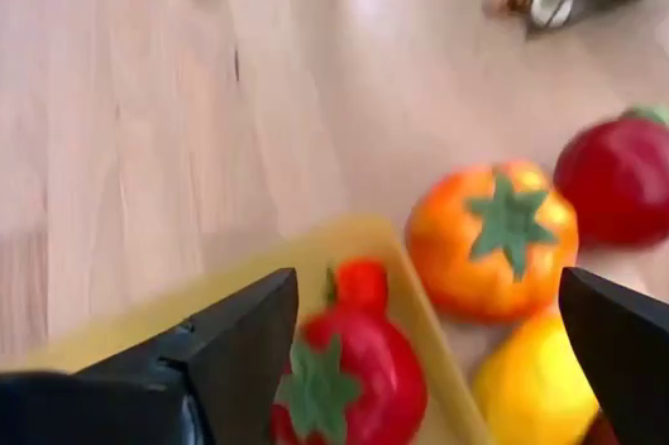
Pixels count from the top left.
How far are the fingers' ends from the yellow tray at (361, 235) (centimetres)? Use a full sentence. The distance separating the yellow tray from the fingertips is 8.9 cm.
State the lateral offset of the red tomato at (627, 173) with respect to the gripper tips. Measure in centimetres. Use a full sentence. Compared with the fingertips, the red tomato at (627, 173) sits off to the side by 10.0 cm right.
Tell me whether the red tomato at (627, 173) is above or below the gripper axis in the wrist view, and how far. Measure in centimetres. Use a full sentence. In the wrist camera image, the vertical offset of the red tomato at (627, 173) from the gripper's pointing line is 0.8 cm up.
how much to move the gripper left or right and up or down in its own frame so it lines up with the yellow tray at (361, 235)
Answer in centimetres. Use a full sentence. To center the yellow tray at (361, 235) on the tool axis, the gripper moves 2.4 cm left and 2.1 cm down.
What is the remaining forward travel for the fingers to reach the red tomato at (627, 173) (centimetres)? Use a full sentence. The gripper's remaining advance to be level with the red tomato at (627, 173) is 9.1 cm.
